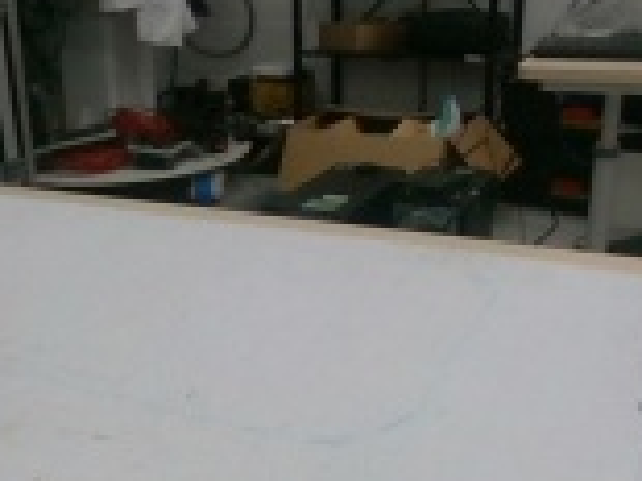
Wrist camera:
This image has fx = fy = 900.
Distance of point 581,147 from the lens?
About 2.83 m from the camera.
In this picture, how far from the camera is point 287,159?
About 2.71 m.
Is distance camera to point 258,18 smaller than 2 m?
no
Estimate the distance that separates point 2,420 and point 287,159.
About 2.43 m, straight-line.
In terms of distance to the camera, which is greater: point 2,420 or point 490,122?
Point 490,122, it's more distant.
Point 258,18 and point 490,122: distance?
That's roughly 1.08 m.
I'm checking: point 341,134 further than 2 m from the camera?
yes
